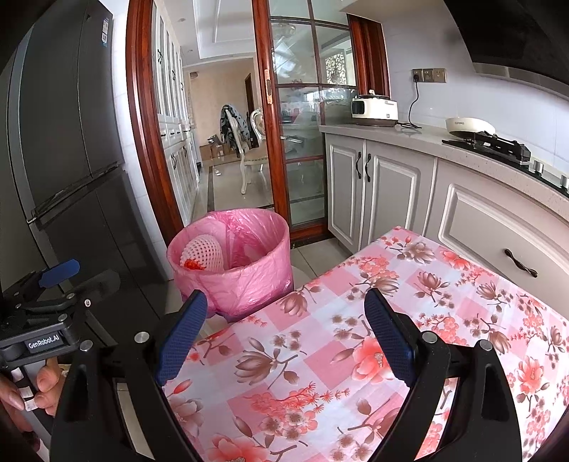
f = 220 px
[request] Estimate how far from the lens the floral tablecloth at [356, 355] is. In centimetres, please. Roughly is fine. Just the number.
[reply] 24
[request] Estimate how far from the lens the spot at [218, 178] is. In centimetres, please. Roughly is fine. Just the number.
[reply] 347
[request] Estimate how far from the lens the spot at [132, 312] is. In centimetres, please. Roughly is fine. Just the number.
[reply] 70
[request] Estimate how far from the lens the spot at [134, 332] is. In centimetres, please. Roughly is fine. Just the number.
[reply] 66
